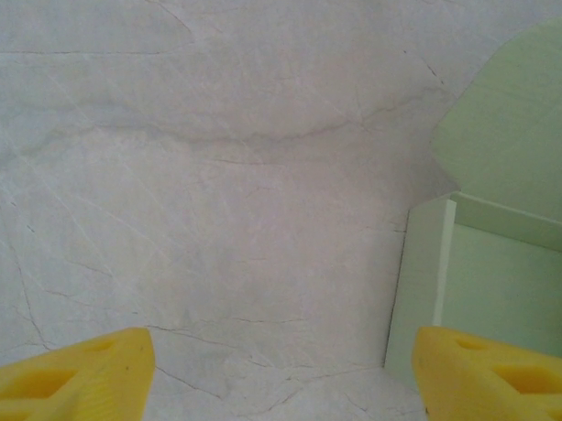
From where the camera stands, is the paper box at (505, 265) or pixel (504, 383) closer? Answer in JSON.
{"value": "pixel (504, 383)"}

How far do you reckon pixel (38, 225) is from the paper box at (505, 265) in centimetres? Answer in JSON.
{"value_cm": 28.3}

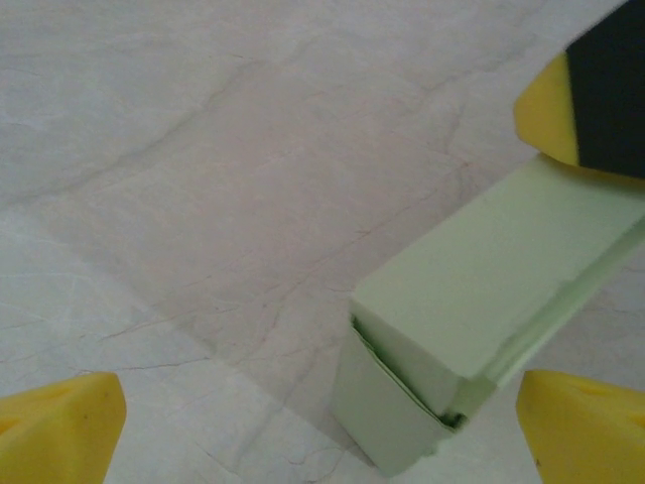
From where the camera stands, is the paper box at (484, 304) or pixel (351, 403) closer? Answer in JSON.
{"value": "paper box at (484, 304)"}

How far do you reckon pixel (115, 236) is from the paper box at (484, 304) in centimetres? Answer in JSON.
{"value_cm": 20.4}

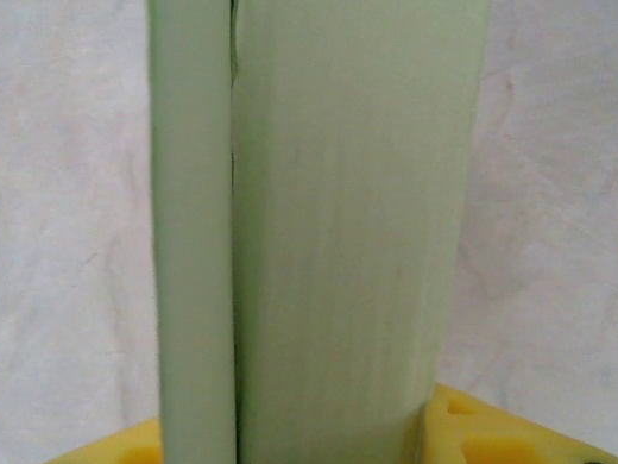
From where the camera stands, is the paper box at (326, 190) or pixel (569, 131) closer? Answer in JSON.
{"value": "paper box at (326, 190)"}

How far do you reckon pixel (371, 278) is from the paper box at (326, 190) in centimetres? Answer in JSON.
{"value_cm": 1.4}

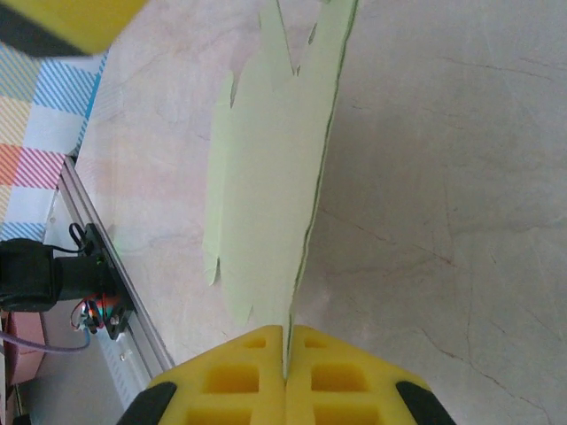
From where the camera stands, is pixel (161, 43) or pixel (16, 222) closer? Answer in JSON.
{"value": "pixel (161, 43)"}

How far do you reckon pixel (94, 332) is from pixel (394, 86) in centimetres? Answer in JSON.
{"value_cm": 54.2}

